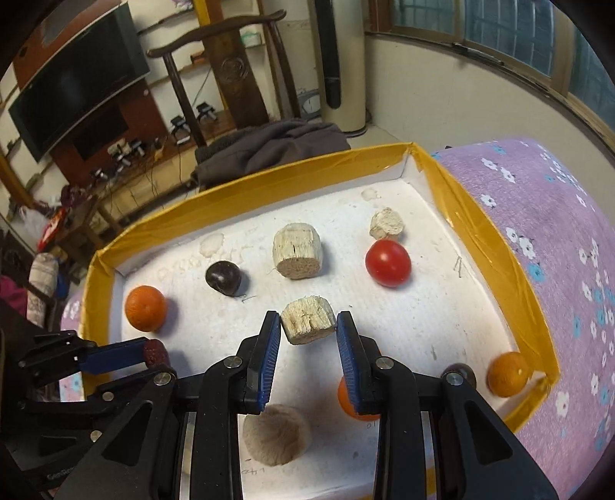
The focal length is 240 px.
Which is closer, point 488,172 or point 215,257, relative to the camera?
point 215,257

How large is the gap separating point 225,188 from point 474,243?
196mm

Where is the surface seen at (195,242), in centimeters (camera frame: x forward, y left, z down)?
(19.4, 9.8, -1.3)

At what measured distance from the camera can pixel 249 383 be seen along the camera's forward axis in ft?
0.228

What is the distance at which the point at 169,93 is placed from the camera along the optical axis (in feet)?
3.953

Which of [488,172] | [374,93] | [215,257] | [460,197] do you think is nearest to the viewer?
[460,197]

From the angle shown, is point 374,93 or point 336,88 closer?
point 336,88

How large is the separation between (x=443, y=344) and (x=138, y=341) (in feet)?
0.668

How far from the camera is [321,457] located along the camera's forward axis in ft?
0.340

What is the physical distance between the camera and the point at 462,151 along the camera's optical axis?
0.246 m

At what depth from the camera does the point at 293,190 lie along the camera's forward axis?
0.191 m

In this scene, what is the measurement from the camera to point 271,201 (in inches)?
7.64

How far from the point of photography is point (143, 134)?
1296 millimetres

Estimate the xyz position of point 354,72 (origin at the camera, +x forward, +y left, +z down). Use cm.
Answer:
(125.9, -33.9, -128.7)

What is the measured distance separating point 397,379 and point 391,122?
6.291 feet

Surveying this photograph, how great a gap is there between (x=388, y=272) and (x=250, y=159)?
57.3 cm

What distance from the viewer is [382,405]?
6.4 centimetres
